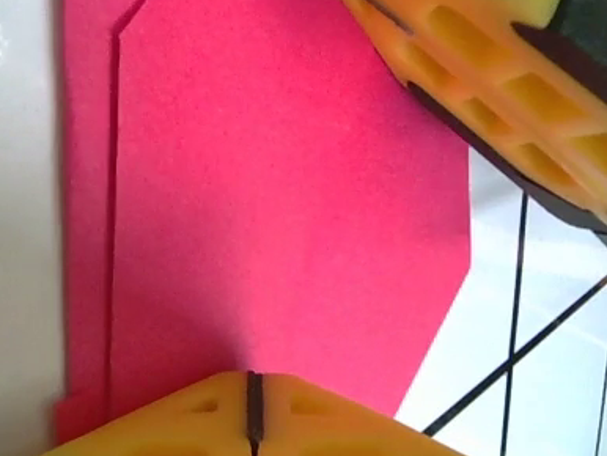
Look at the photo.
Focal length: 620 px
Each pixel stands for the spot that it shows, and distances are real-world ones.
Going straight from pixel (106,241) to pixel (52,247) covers 0.007 meters.
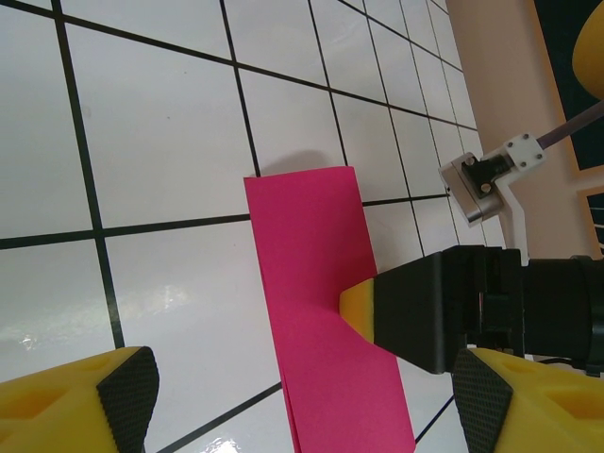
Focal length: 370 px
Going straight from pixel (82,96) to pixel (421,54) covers 0.445 meters.
